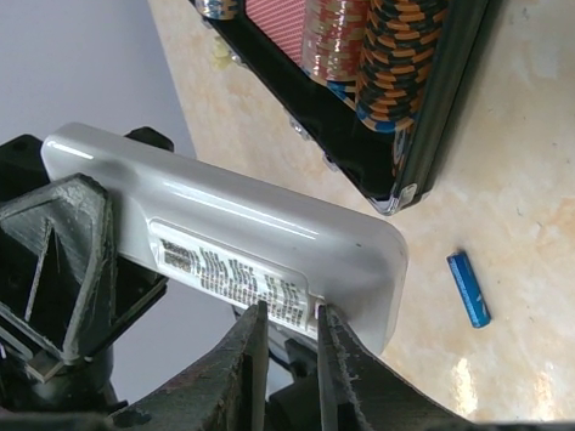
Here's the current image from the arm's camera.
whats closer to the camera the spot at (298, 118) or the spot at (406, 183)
Between the spot at (406, 183) and the spot at (298, 118), the nearer to the camera turns out to be the spot at (406, 183).

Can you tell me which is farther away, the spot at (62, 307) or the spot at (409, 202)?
In this photo, of the spot at (62, 307) and the spot at (409, 202), the more distant one is the spot at (409, 202).

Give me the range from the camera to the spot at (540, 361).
The camera sees the spot at (540, 361) at a depth of 26.5 cm.

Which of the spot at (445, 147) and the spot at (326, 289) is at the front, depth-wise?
Of the spot at (445, 147) and the spot at (326, 289), nearest the camera position is the spot at (326, 289).

